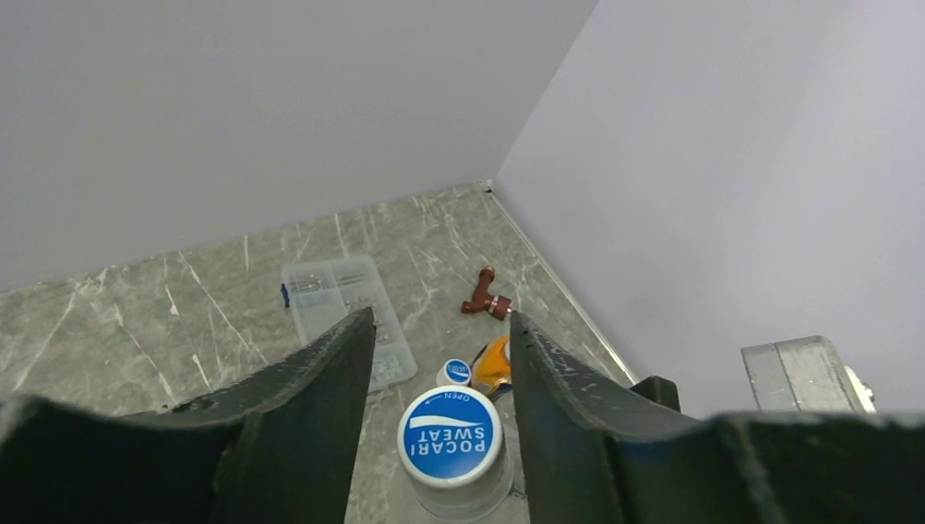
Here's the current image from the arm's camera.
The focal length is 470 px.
Width of the blue-and-white cap near (x=451, y=437) greater than 4 cm?
Options: Yes | No
No
Distance, the blue-and-white cap near (x=451, y=437) to the bottle near (x=457, y=464)?
0.7 cm.
How much distance separates the camera from the bottle near (x=457, y=464)?
Options: 6.4 cm | 12.1 cm
12.1 cm
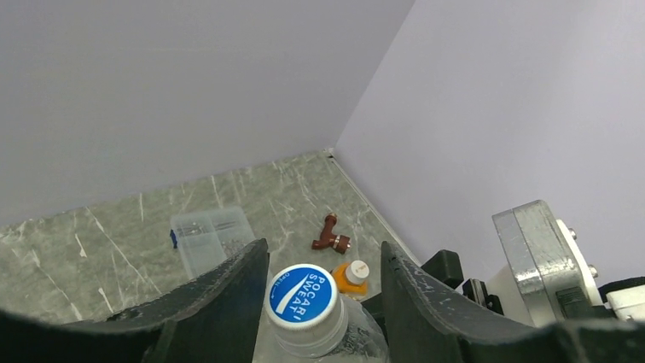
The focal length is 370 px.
Width of the cap near (x=306, y=312) greater than 6 cm?
Options: Yes | No
No
Distance, the orange bottle near (x=351, y=273) to the cap near (x=306, y=312)?
Options: 66.5 cm | 39.0 cm
39.0 cm
How much distance separates the camera from the cap near (x=306, y=312)?
Options: 7.4 cm | 13.9 cm
13.9 cm
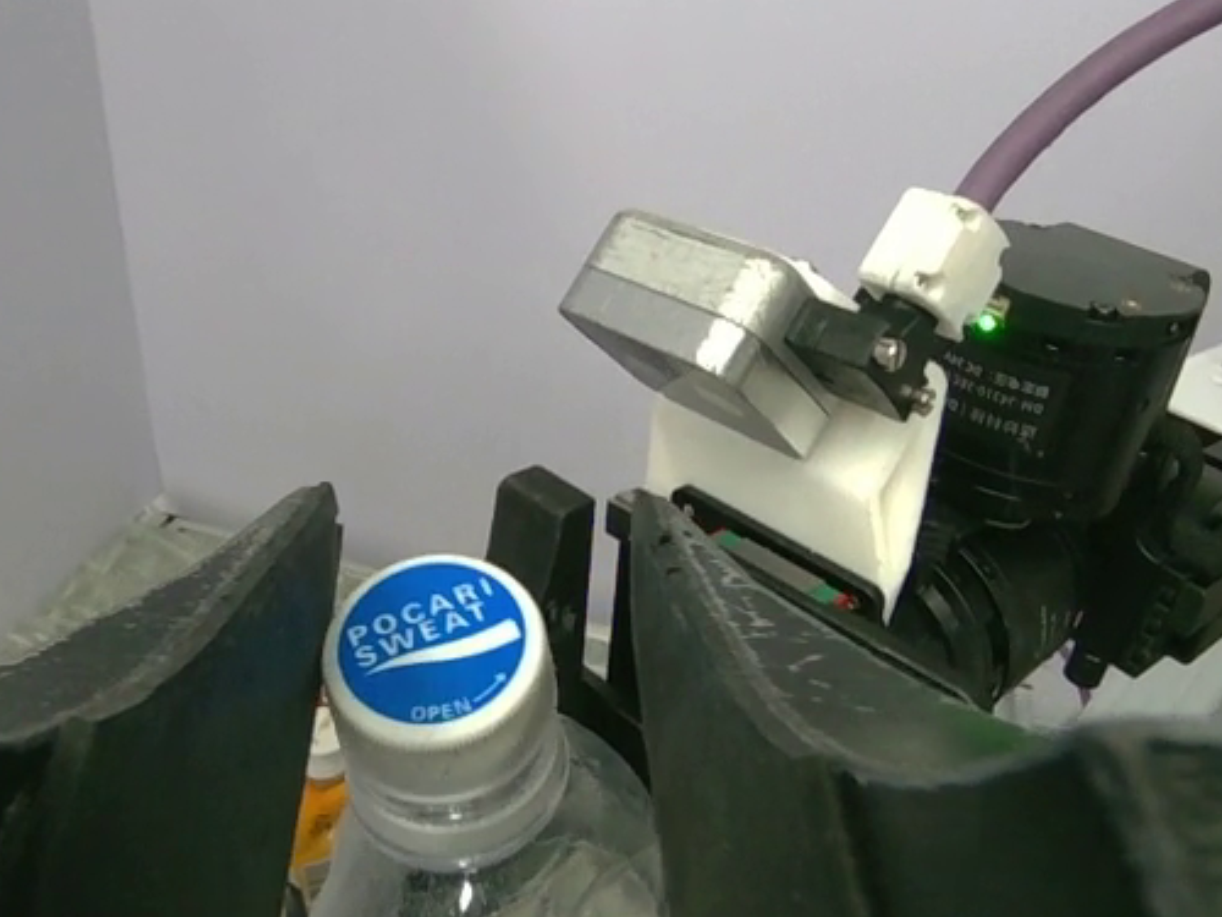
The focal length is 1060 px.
Distance, the bottle near (x=497, y=849) to the cap near (x=433, y=654)?
Options: 2.9 cm | 4.7 cm
2.9 cm
How much distance separates the camera from the cap near (x=433, y=654)?
Options: 9.0 cm | 13.4 cm | 20.0 cm
13.4 cm
